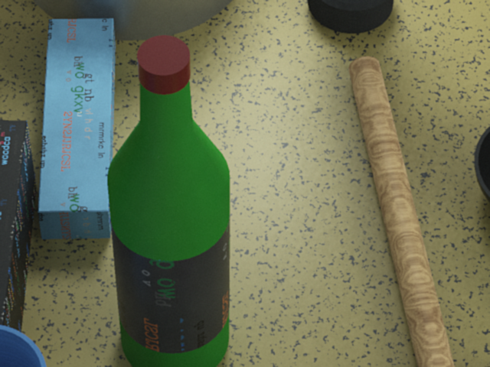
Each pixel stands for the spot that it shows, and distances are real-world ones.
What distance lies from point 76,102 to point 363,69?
0.22 m

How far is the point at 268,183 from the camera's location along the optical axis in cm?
131.4

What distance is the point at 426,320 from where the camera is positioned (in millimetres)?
1212

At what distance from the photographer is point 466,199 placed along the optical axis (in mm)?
1307

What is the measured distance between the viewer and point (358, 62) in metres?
1.35

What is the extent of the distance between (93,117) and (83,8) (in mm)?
114

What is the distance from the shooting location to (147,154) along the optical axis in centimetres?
103.9

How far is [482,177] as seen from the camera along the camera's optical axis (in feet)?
4.25

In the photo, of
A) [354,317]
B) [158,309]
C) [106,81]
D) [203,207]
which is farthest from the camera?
[106,81]

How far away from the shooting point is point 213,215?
1.07 metres

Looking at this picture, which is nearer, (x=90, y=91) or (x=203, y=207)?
(x=203, y=207)

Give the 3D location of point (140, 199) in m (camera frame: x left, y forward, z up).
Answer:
(0.063, 1.055, -0.009)

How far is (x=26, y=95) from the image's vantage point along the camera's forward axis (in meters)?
1.36

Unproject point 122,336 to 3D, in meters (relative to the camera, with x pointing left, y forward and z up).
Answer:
(0.084, 1.204, -0.105)

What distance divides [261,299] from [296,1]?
0.29 metres

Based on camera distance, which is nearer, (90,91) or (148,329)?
(148,329)

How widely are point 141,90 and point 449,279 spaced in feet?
1.15

